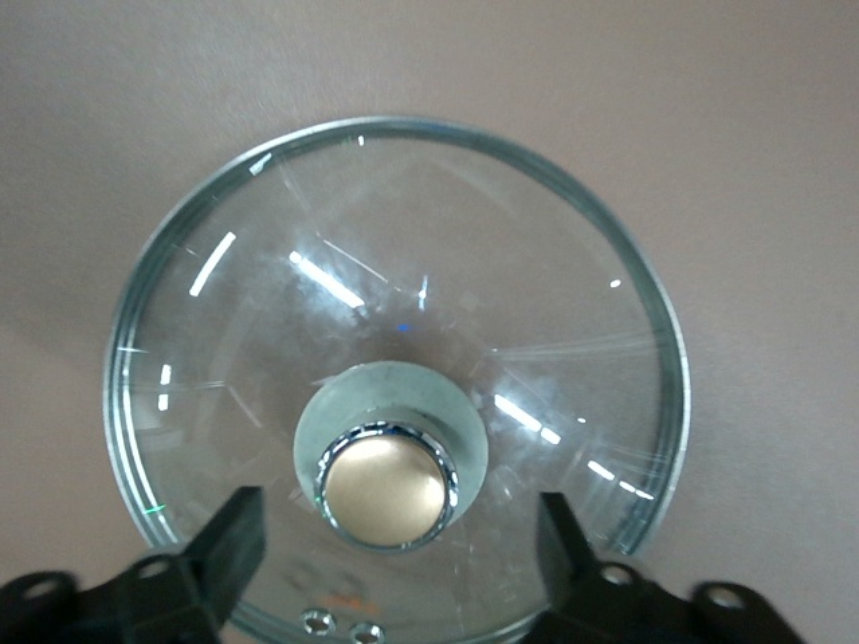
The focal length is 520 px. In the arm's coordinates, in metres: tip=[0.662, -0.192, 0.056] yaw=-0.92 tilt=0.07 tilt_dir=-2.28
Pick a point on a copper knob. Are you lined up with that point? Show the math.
Copper knob: pixel (385, 490)
Where the gripper would land: (401, 524)
Offset right in the image ≈ -0.003 m
Offset up in the image ≈ 0.021 m
Image right, in the arm's axes = (cos(yaw), sin(yaw)) = (cos(-0.92), sin(-0.92)) = (0.606, -0.796)
Image up, in the arm's axes = (-sin(yaw), cos(yaw)) = (0.796, 0.606)
Move = offset right · image right + offset up · image up = -0.003 · (0.606, -0.796) + 0.021 · (0.796, 0.606) = (0.015, 0.015) m
New position = tip + move = (0.662, -0.192) + (0.015, 0.015) = (0.677, -0.177) m
Distance to move = √(0.015² + 0.015²) = 0.021 m
Lined up (within 0.02 m)? 0.021 ≥ 0.02, so no
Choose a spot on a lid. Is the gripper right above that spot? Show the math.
Lid: pixel (403, 254)
Where the gripper would land: (401, 524)
Offset right in the image ≈ 0.001 m
Offset up in the image ≈ 0.084 m
Image right, in the arm's axes = (cos(yaw), sin(yaw)) = (cos(-0.92), sin(-0.92)) = (0.606, -0.796)
Image up, in the arm's axes = (-sin(yaw), cos(yaw)) = (0.796, 0.606)
Move = offset right · image right + offset up · image up = 0.001 · (0.606, -0.796) + 0.084 · (0.796, 0.606) = (0.067, 0.050) m
New position = tip + move = (0.662, -0.192) + (0.067, 0.050) = (0.729, -0.142) m
Distance to move = √(0.067² + 0.050²) = 0.084 m
Lined up (within 0.02 m)? 0.084 ≥ 0.02, so no
